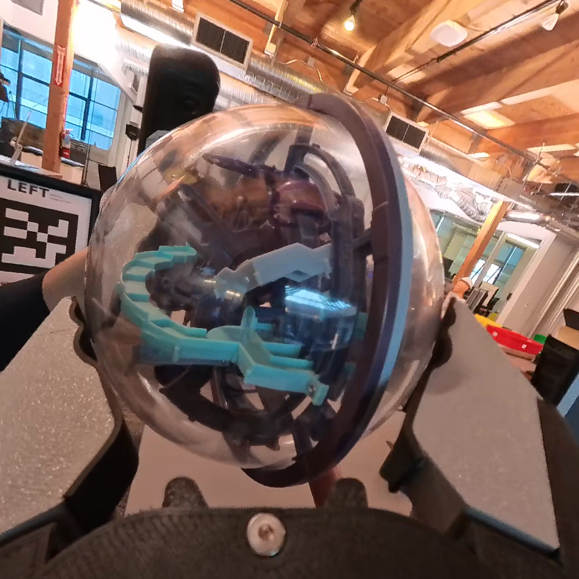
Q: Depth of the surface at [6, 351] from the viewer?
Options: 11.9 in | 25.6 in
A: 11.9 in
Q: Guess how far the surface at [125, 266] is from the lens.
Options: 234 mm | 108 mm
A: 108 mm
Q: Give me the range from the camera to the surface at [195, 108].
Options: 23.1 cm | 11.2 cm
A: 23.1 cm
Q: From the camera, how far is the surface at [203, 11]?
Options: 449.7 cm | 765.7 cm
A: 449.7 cm
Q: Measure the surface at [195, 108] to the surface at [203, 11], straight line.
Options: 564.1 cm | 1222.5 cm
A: 564.1 cm
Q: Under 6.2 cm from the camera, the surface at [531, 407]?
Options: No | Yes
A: No
